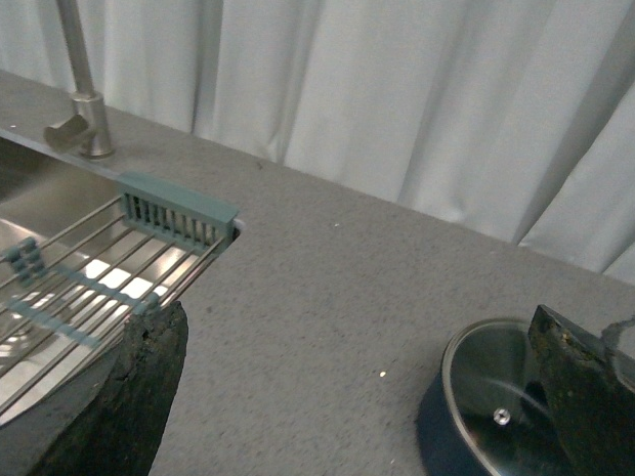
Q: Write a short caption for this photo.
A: Gripper's view of a kitchen countertop
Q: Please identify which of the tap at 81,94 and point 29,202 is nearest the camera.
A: tap at 81,94
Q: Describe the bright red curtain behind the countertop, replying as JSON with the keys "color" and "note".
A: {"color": "white", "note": "The curtain behind the countertop is white or pale grey, not bright red."}
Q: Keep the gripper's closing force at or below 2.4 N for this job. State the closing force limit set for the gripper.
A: 2.4 N
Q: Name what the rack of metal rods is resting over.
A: The sink
